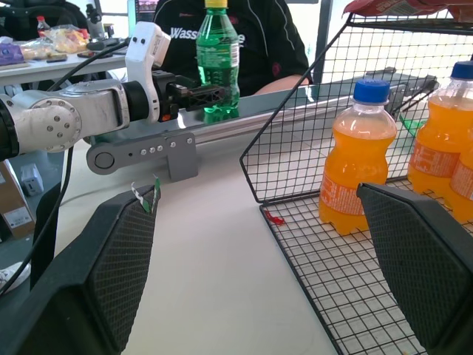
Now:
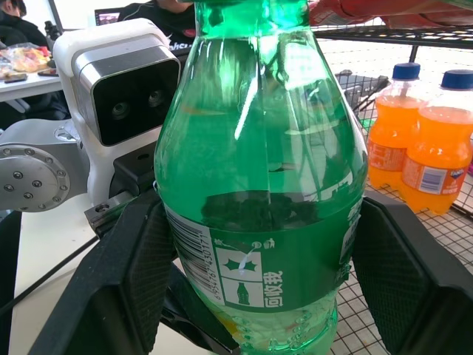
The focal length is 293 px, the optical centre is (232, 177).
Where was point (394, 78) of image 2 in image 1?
[453, 76]
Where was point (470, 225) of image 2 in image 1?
out of view
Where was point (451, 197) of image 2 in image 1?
out of view
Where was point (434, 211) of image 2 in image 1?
out of view
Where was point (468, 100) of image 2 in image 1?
out of view
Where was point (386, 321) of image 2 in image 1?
on the gripper
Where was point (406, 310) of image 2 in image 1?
on the gripper
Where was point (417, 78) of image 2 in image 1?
out of view
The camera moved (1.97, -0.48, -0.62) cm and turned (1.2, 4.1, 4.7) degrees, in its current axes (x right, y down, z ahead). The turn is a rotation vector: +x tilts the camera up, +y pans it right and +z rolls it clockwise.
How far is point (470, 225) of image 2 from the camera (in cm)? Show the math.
Match in image 1: out of view, so can't triangulate
Estimated depth ≈ 35.2 cm
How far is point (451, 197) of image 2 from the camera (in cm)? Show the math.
Match in image 1: out of view, so can't triangulate
Estimated depth ≈ 34.4 cm
